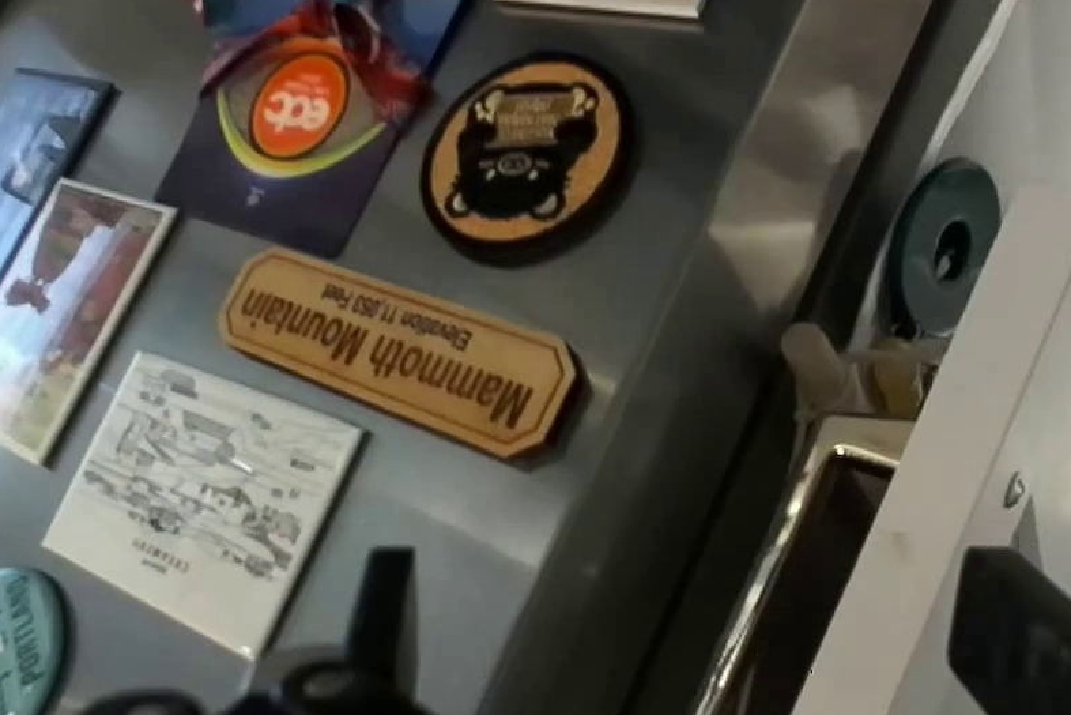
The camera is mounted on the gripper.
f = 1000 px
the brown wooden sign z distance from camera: 9.9 inches
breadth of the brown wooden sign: 1.2 inches
